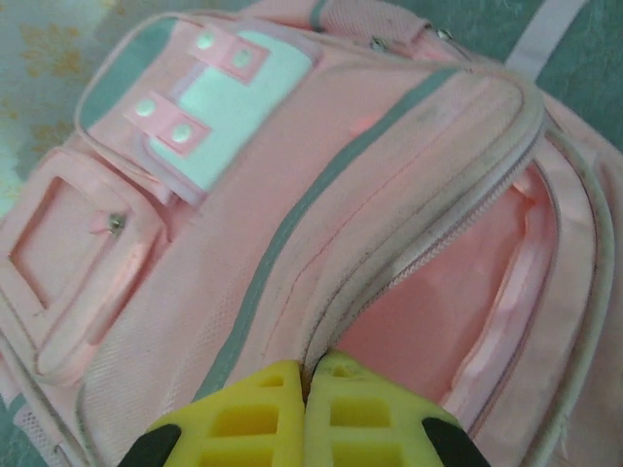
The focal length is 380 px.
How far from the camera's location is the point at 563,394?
0.155m

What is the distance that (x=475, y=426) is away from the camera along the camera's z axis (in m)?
0.154

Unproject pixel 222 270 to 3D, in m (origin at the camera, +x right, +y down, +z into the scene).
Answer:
(-0.041, 0.018, 0.185)

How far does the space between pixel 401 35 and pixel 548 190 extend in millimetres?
152

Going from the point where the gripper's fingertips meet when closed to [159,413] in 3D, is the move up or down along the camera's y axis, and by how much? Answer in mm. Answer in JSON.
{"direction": "down", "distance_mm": 46}

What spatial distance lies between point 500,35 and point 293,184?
0.234 m

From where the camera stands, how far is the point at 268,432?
6.8cm

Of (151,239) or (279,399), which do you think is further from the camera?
(151,239)

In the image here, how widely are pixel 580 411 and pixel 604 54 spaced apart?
0.241m

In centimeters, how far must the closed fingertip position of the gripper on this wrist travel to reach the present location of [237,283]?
9.2

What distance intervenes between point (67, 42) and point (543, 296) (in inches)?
16.65

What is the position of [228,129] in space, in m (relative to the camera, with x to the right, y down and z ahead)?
(-0.044, -0.059, 0.215)

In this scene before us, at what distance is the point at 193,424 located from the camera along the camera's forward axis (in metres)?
0.063

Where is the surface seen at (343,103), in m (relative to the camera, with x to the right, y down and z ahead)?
(0.019, -0.067, 0.195)

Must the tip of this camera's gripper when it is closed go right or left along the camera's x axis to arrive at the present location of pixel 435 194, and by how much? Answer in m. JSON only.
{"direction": "right", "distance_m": 0.032}

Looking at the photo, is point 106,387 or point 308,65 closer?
point 106,387

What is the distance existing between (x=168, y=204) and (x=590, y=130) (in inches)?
9.29

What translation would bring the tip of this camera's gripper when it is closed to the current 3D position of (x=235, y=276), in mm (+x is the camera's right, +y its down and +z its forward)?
(-35, -15, 87)

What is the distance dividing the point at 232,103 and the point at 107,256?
0.366 ft

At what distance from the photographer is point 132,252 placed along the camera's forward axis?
20.5 cm

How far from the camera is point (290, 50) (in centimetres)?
22.5

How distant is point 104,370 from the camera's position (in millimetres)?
187

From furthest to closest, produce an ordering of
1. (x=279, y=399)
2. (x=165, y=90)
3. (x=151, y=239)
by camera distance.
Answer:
1. (x=165, y=90)
2. (x=151, y=239)
3. (x=279, y=399)

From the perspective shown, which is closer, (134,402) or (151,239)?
(134,402)

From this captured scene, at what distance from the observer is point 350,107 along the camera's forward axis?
0.192 metres

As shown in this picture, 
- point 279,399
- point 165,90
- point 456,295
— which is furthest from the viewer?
point 165,90

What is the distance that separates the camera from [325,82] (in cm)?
20.7
